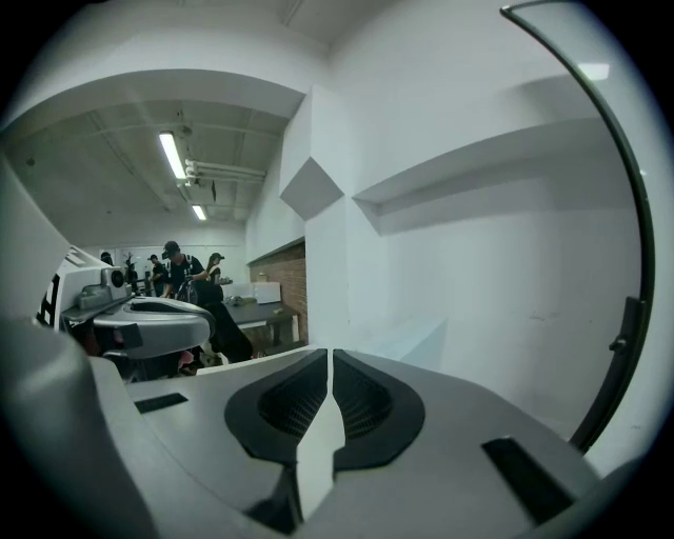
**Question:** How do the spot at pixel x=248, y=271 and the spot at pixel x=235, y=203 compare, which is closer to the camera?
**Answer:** The spot at pixel x=235, y=203

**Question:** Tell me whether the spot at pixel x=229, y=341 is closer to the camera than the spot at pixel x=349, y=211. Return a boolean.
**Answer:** False

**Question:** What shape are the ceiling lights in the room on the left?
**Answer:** They are long, narrow rectangles.

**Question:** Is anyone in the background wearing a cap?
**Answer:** Yes, a person in the background is wearing a dark cap.

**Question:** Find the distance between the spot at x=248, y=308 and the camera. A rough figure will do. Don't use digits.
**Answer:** One hundred seventy-one centimetres

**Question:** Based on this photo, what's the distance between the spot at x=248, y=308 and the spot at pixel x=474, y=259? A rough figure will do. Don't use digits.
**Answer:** Two hundred two centimetres

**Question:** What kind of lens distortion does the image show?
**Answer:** Wide fisheye distortion with dark corners.

